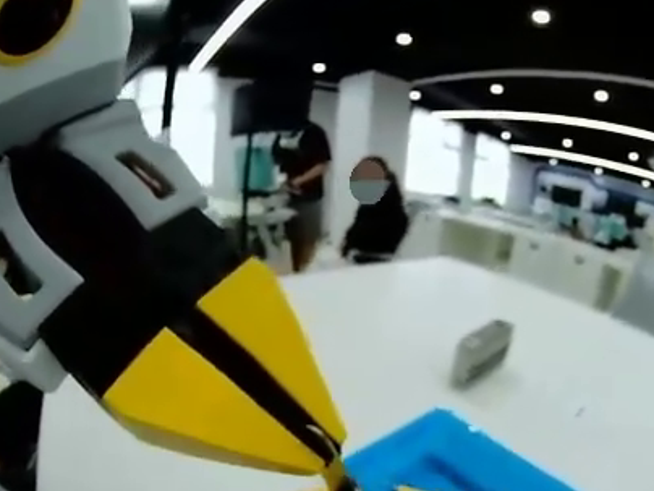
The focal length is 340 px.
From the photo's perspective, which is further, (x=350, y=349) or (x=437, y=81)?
(x=437, y=81)

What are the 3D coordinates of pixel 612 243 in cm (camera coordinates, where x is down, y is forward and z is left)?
(-26.3, 345.8, -380.3)

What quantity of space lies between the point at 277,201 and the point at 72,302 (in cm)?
235.5

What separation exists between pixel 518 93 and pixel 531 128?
1284mm

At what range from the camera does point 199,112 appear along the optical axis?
141.12 inches

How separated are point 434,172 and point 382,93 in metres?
1.76

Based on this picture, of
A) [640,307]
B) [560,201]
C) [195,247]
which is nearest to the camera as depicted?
[195,247]

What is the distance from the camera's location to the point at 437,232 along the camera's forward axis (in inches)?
116.21

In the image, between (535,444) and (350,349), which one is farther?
(350,349)

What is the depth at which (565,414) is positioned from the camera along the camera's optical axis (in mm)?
323

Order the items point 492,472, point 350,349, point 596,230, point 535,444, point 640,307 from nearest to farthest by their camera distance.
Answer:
point 492,472, point 535,444, point 350,349, point 640,307, point 596,230

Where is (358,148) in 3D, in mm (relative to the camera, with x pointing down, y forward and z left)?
(-1084, 3671, -324)

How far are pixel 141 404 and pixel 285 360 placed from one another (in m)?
0.03

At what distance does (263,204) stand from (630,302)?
218.0 cm

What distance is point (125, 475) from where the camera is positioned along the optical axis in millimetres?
223

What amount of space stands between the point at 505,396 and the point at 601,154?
595.9 centimetres

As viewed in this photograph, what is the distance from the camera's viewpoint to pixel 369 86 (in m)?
3.52

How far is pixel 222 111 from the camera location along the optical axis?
12.182 feet

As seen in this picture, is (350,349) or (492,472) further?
(350,349)

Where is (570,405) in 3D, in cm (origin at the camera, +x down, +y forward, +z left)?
(20.3, 34.1, -33.3)

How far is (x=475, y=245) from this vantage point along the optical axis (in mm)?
3021

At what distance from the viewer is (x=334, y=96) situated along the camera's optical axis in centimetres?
418.2

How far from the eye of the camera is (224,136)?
3.76m
